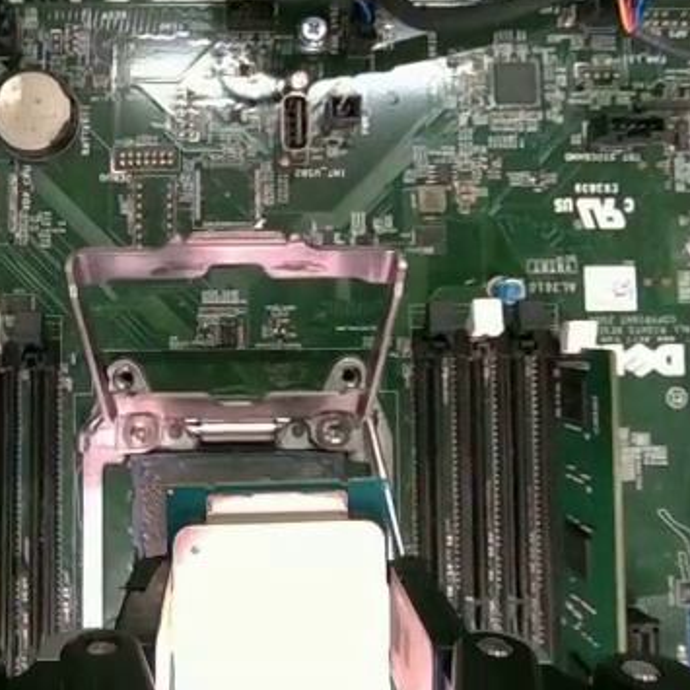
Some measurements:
### width of the coin battery (inches)? Roughly is fine. Digits only.
1

### If you measured straight from the green board @ (203, 138) to the cpu @ (275, 615) with a ruler, what would you get (inches)? Roughly is fine. Digits only.
4

### Checking: how far is the cpu from my camera right now (inches)? Roughly is fine. Digits only.
6

### For this image, determine the depth of the coin battery. [inches] Roughly is fine. Digits only.
8

